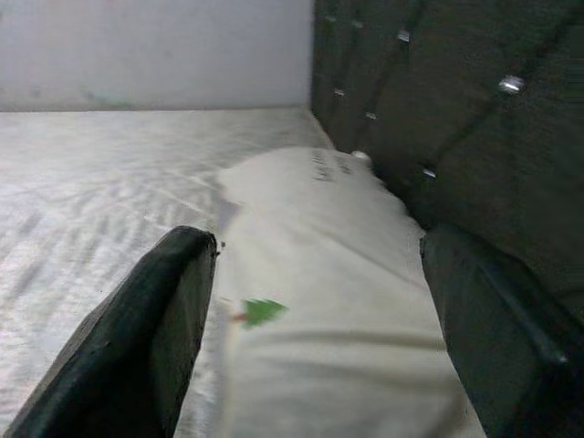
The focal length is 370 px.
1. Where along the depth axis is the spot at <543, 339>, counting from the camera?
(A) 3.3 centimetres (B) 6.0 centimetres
(B)
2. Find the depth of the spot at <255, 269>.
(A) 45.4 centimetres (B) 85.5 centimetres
(A)
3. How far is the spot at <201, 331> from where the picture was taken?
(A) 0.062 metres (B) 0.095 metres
(B)
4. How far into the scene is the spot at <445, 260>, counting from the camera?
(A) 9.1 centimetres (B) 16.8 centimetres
(A)
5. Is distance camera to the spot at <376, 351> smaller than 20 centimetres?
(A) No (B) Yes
(A)
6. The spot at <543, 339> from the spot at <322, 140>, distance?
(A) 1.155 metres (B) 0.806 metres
(A)
